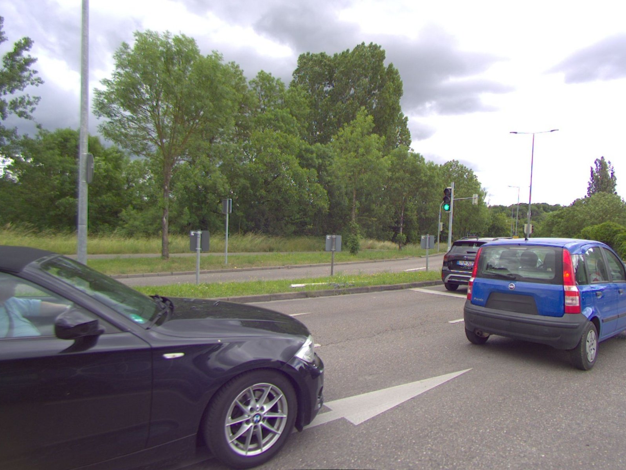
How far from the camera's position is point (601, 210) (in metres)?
54.7

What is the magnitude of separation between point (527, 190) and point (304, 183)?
70.6 feet

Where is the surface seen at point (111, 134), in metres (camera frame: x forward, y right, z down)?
(15.51, -7.79, -3.76)

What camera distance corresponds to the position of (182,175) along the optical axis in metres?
29.0

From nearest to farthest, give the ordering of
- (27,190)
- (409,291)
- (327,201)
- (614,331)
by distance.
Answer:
(614,331), (409,291), (327,201), (27,190)

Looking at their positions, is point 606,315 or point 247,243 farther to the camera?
point 247,243

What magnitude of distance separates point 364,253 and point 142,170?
2088cm

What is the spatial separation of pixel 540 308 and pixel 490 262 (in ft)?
2.75

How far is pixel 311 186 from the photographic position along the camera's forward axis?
32167 millimetres

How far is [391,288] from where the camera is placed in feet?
36.2

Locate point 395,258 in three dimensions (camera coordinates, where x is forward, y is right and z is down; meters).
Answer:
(25.14, 5.46, 1.47)

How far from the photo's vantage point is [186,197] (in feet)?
94.4

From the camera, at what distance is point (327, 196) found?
117 feet

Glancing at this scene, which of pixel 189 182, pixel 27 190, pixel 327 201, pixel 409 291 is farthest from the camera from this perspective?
pixel 27 190

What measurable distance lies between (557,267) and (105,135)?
17.1 metres

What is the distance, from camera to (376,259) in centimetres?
2353

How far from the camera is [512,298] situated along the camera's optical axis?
4.55 metres

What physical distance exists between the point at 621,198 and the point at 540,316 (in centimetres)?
6427

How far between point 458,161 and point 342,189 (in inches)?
826

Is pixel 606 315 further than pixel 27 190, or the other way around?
pixel 27 190

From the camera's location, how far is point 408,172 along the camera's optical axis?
36.2 meters

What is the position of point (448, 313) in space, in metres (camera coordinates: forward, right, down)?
(7.46, 2.68, 1.49)

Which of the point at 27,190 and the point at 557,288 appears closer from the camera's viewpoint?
the point at 557,288
